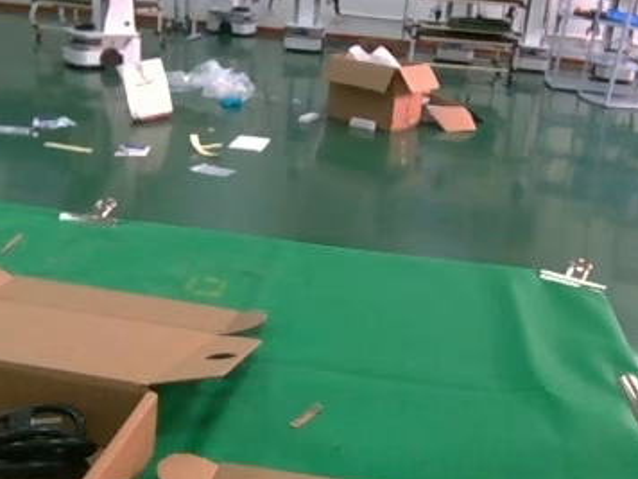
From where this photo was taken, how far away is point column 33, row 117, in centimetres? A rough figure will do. 424 cm
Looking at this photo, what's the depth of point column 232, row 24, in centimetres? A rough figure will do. 687 cm
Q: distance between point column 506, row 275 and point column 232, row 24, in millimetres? 6495 mm
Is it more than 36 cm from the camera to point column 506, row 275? yes
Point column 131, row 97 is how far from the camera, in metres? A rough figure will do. 4.19 m
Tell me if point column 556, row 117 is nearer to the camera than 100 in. no
